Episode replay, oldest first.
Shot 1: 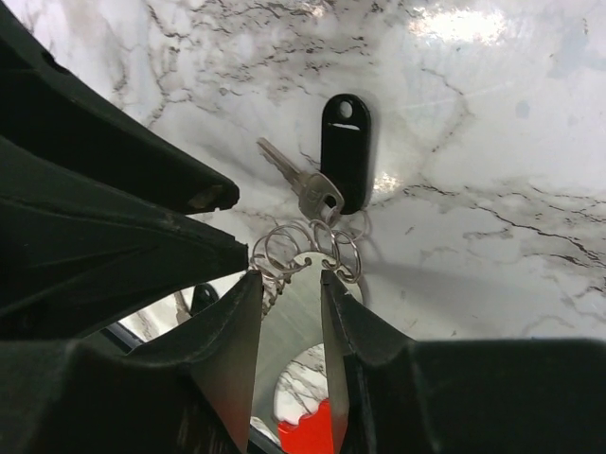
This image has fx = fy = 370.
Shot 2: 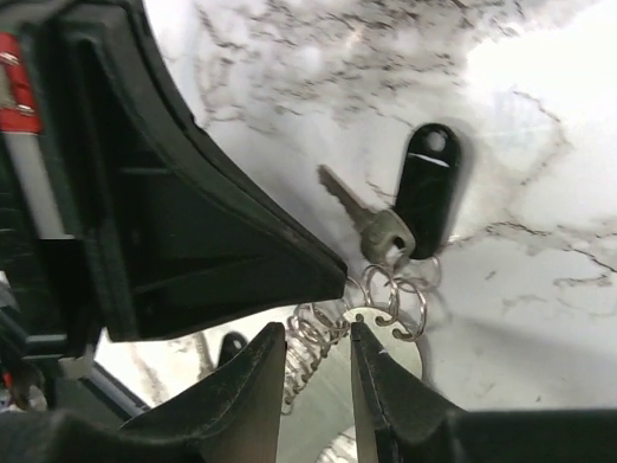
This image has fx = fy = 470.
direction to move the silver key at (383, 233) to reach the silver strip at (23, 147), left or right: left
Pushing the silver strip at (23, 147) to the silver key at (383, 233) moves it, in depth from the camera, farther
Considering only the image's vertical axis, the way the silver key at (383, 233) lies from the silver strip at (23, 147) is down.
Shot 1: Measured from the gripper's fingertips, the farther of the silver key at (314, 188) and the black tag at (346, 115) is the black tag.
